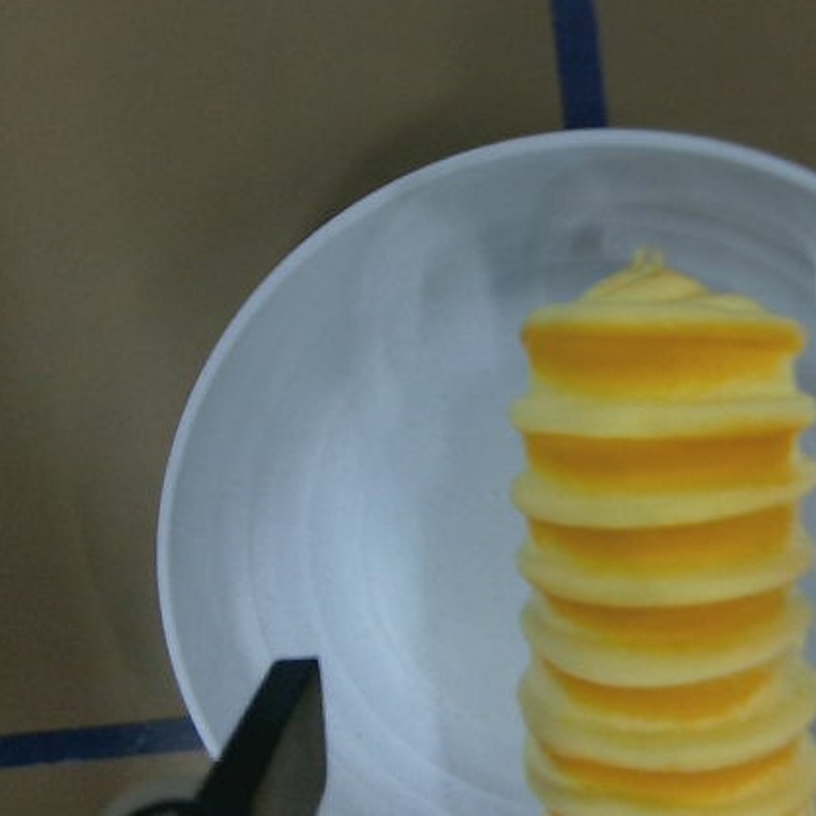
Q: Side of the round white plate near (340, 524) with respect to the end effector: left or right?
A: left
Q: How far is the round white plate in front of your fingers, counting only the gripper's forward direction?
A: 2.6 inches
